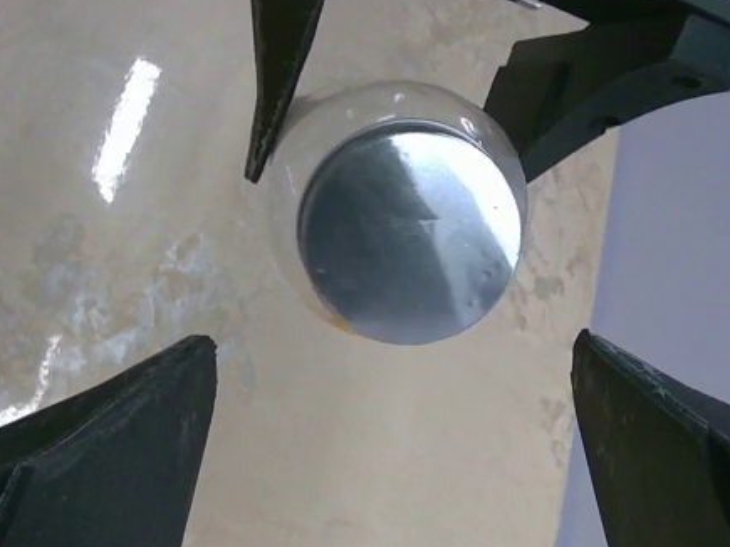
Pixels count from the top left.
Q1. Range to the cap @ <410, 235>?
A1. Approximately 0.154 metres.

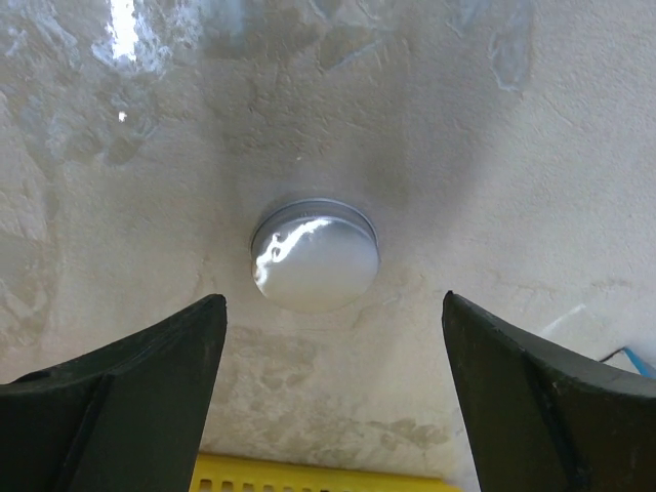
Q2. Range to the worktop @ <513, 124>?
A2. Approximately 0.145 metres.

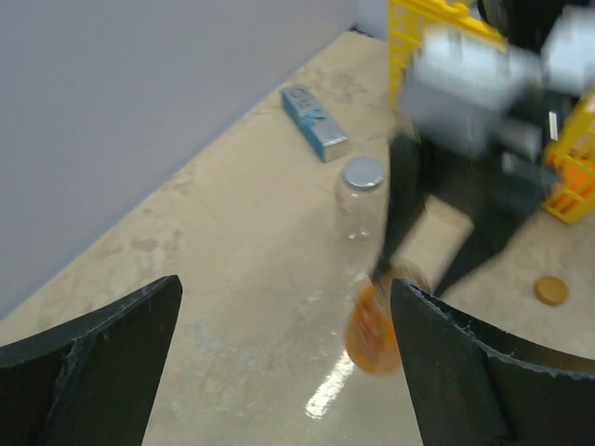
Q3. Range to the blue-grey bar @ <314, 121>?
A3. Approximately 0.661 metres.

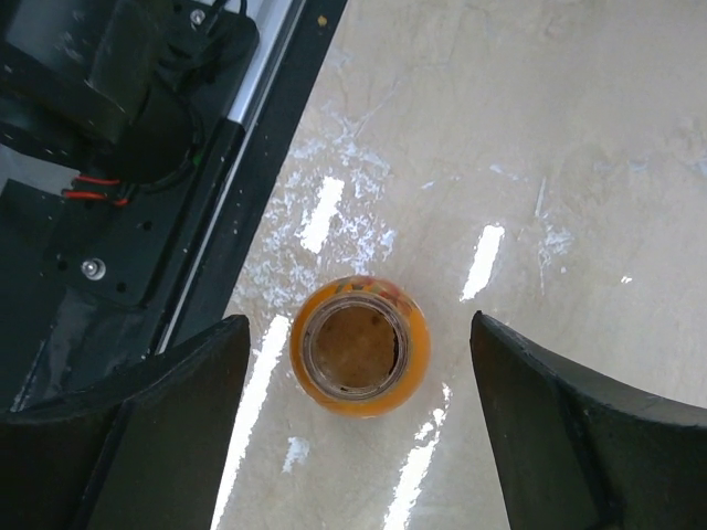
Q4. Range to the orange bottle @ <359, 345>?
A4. Approximately 0.157 metres.

